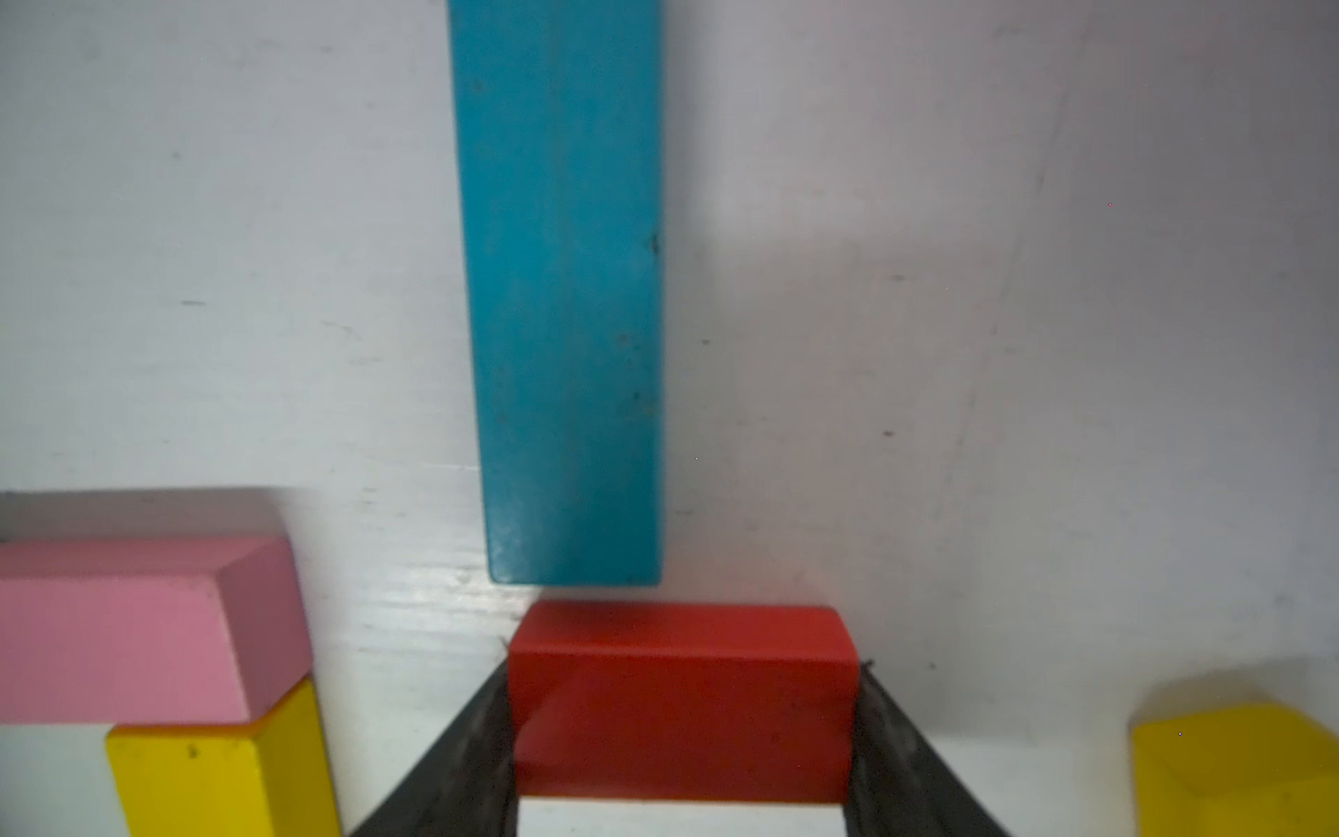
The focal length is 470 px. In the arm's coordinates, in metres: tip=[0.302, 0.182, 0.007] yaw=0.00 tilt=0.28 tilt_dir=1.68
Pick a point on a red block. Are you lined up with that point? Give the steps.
Red block: pixel (682, 695)
Spot straight below the gripper: (669, 685)
Error right in the picture ~ 0.002 m
Error up in the picture ~ 0.012 m (measured in the arm's xy plane; from this camera angle, the point appears below the landing spot)
Picture right, in the arm's axes = (cos(yaw), sin(yaw)) = (cos(0.00), sin(0.00)) = (1.000, 0.000)
Picture up, in the arm's axes = (-sin(yaw), cos(yaw)) = (0.000, 1.000)
Move = error right * picture right + error up * picture up = 0.002 * (1.000, 0.000) + 0.012 * (0.000, 1.000) = (0.002, 0.012) m
Goal = tip + move = (0.302, 0.182) + (0.002, 0.012) = (0.304, 0.194) m
Distance to move = sqrt(0.002**2 + 0.012**2) = 0.012 m
Lined up (within 0.02 m)? 0.012 < 0.02, so yes
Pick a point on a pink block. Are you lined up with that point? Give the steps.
Pink block: pixel (130, 630)
Spot straight below the gripper: (669, 685)
Error right in the picture ~ -0.093 m
Error up in the picture ~ 0.018 m
Picture right, in the arm's axes = (cos(yaw), sin(yaw)) = (cos(0.00), sin(0.00)) = (1.000, 0.000)
Picture up, in the arm's axes = (-sin(yaw), cos(yaw)) = (0.000, 1.000)
Move = error right * picture right + error up * picture up = -0.093 * (1.000, 0.000) + 0.018 * (0.000, 1.000) = (-0.093, 0.018) m
Goal = tip + move = (0.302, 0.182) + (-0.093, 0.018) = (0.209, 0.200) m
Distance to move = sqrt((-0.093)**2 + 0.018**2) = 0.095 m
Lined up (within 0.02 m)? 0.095 >= 0.02, so no
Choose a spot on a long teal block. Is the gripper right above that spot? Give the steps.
Long teal block: pixel (565, 289)
Spot straight below the gripper: (669, 685)
Error right in the picture ~ -0.015 m
Error up in the picture ~ 0.072 m
Picture right, in the arm's axes = (cos(yaw), sin(yaw)) = (cos(0.00), sin(0.00)) = (1.000, 0.000)
Picture up, in the arm's axes = (-sin(yaw), cos(yaw)) = (0.000, 1.000)
Move = error right * picture right + error up * picture up = -0.015 * (1.000, 0.000) + 0.072 * (0.000, 1.000) = (-0.015, 0.072) m
Goal = tip + move = (0.302, 0.182) + (-0.015, 0.072) = (0.287, 0.254) m
Distance to move = sqrt((-0.015)**2 + 0.072**2) = 0.074 m
Lined up (within 0.02 m)? 0.074 >= 0.02, so no
